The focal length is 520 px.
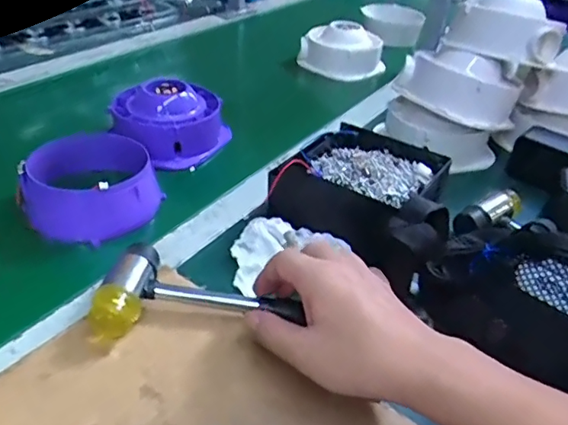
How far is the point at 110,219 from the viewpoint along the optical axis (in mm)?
482

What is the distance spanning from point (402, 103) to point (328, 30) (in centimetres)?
32.9

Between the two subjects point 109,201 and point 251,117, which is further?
point 251,117

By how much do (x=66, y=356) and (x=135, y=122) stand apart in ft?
1.012

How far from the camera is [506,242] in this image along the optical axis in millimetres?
378

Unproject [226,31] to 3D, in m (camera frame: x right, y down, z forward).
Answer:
(-0.129, -0.409, 1.166)

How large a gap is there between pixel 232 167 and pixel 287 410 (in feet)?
3.252

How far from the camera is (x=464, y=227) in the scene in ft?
1.656

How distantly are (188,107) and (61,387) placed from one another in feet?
1.235

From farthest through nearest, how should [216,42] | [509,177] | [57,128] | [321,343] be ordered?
[216,42] > [57,128] > [509,177] > [321,343]

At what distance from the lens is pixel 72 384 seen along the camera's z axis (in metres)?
0.342

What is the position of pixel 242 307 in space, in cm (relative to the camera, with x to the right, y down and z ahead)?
(-3.2, 7.3, 39.6)

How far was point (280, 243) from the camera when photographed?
45.1 centimetres

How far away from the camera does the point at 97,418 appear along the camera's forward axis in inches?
12.70

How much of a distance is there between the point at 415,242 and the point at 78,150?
352mm

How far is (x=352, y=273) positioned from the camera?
34.1 centimetres

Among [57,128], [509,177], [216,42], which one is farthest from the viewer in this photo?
[216,42]

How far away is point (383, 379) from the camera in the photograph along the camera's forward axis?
294 millimetres

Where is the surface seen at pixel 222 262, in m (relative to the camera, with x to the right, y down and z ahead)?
(-0.055, 0.044, 0.458)

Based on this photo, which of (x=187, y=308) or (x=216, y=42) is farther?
(x=216, y=42)

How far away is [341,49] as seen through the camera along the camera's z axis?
855mm

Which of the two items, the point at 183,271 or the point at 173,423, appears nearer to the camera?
the point at 173,423

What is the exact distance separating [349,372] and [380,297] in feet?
0.171
